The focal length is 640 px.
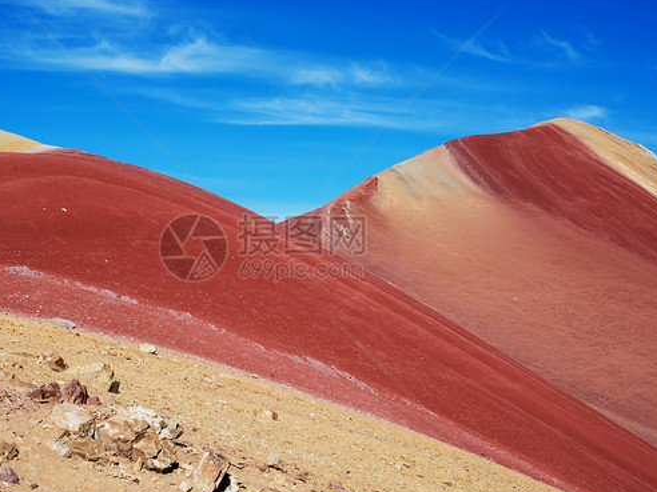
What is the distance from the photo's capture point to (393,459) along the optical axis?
11950 mm

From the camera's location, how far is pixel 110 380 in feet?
33.1

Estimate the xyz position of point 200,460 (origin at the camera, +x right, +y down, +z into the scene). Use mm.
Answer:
(-1642, 2758, 8032)

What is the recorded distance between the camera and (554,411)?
22.5 metres

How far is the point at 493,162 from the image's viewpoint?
4973cm

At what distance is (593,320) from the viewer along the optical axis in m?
35.9

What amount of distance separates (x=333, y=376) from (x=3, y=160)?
16.3 m

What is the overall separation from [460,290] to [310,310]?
17558mm

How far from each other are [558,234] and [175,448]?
38260 mm

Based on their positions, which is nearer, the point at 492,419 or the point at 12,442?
the point at 12,442

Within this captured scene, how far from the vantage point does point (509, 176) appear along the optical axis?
48.3 meters

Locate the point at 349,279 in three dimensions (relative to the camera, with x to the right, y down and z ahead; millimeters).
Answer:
(775, 1348, 25825)

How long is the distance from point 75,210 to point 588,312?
27848 mm

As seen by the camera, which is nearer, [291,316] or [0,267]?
[0,267]

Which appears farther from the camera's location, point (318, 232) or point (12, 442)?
point (318, 232)

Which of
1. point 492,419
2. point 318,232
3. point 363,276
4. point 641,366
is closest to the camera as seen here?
point 492,419

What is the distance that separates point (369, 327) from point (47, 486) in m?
15.3

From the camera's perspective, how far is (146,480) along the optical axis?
25.1 ft

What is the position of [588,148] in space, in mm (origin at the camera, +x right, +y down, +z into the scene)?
(21745, -8228, 56546)

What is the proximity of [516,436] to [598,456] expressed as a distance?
3.38 m

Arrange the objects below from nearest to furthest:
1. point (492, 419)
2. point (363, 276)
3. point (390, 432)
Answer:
point (390, 432) < point (492, 419) < point (363, 276)

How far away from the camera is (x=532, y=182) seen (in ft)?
158

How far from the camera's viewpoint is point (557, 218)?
44.5 meters
